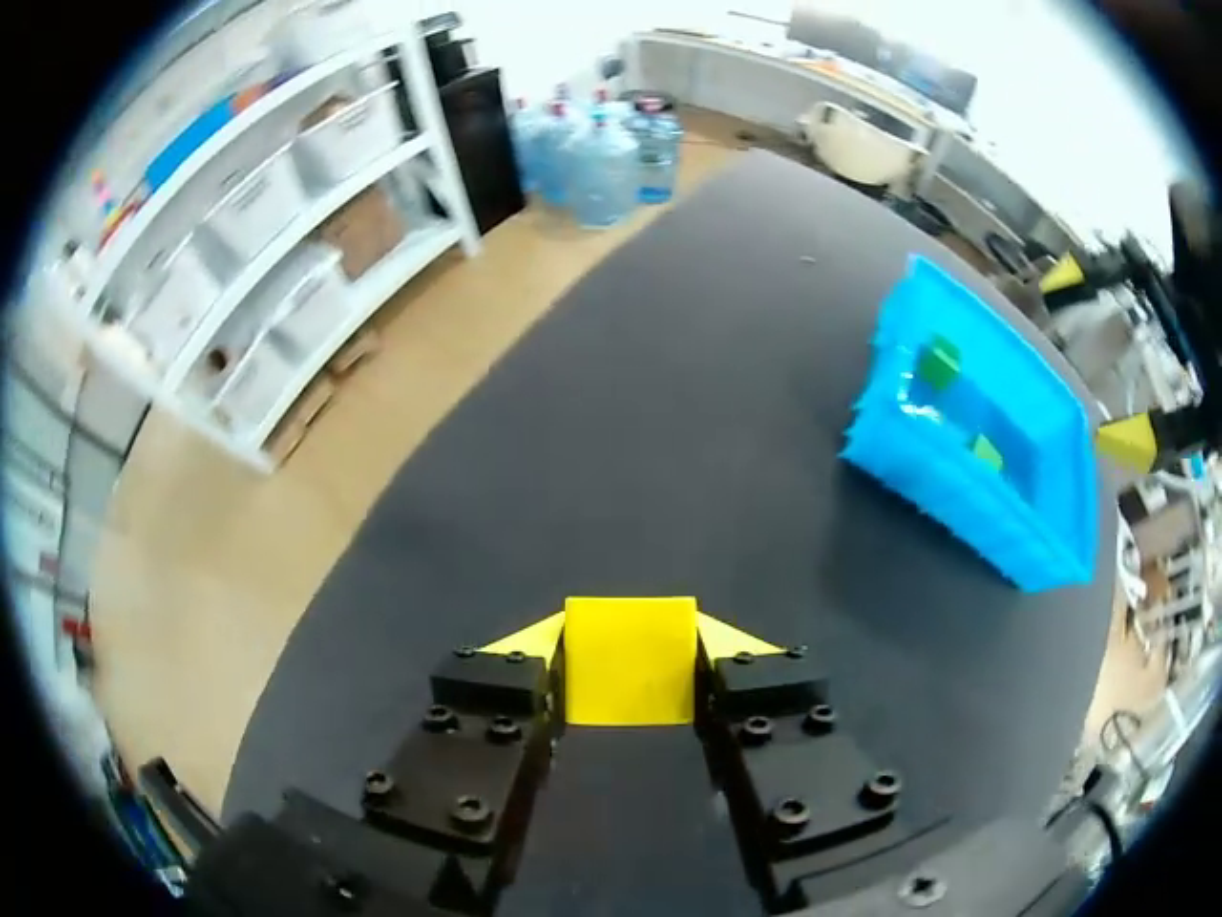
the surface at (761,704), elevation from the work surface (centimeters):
13.3
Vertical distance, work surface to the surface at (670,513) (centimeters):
0.0
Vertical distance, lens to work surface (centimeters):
21.2
